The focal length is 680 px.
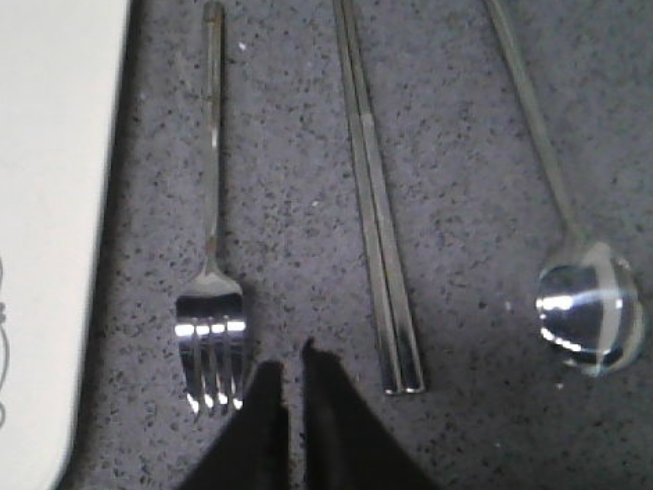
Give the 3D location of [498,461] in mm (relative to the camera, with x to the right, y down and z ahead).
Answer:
(57, 71, 234)

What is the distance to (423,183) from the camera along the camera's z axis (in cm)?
27.3

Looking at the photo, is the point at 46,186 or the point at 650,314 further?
the point at 46,186

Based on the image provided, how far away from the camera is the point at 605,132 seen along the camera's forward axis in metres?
0.280

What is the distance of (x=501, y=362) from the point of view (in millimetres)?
247

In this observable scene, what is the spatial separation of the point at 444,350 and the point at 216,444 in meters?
0.172

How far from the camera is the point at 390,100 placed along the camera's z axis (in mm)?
288

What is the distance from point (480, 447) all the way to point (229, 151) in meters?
0.147

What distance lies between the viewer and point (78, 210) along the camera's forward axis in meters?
0.269

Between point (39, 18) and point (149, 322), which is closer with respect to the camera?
point (149, 322)

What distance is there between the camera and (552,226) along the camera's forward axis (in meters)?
0.265

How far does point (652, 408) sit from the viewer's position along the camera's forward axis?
0.240 m

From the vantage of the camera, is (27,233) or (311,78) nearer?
(27,233)

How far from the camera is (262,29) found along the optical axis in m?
0.303

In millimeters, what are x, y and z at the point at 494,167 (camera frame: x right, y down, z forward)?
(66, -31, 275)

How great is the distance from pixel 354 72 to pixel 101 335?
0.485 feet

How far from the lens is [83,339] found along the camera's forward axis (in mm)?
238

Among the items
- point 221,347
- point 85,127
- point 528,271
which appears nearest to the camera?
point 221,347

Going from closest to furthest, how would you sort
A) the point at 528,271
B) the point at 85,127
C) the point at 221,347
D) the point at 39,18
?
the point at 221,347 < the point at 528,271 < the point at 85,127 < the point at 39,18

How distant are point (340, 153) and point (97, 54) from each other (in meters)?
0.119

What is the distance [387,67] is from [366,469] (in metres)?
0.238

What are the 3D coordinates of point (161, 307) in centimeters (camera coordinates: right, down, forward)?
(-6.2, 2.4, 25.5)

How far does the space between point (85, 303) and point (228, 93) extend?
0.109m
